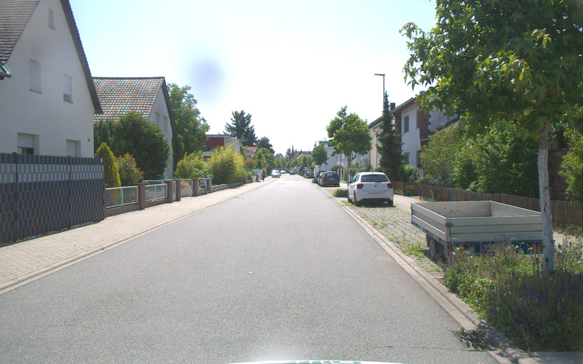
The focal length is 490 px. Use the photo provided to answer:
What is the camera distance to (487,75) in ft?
17.1

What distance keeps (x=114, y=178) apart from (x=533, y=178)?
14.9 metres

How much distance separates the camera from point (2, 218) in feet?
33.7

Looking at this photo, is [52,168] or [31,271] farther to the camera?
[52,168]

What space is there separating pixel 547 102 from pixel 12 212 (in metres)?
10.4

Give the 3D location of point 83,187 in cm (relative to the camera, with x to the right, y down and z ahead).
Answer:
(-608, 22, 1401)

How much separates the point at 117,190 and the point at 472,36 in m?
14.6

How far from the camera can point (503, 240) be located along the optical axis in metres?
6.90

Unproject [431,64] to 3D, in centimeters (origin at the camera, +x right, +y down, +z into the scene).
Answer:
(161, -130, 585)

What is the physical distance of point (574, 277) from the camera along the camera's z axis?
16.7 ft

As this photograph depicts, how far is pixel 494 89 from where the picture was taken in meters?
5.23

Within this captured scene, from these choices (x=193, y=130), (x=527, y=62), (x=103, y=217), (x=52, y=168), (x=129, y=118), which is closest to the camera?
(x=527, y=62)

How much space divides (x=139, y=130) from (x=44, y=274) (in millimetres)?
22823

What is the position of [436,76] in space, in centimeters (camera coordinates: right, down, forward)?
(181, -126, 632)

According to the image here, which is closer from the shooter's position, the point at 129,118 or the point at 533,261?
the point at 533,261

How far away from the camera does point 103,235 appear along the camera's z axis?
12.0 m

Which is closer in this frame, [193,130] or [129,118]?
[129,118]

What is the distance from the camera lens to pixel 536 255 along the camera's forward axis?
6.43m

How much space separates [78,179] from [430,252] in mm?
9908

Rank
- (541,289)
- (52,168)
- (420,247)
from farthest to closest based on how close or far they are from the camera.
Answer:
(52,168) → (420,247) → (541,289)

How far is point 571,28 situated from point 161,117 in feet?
116

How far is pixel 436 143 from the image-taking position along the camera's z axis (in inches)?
894

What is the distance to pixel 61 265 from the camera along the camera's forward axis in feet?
27.7
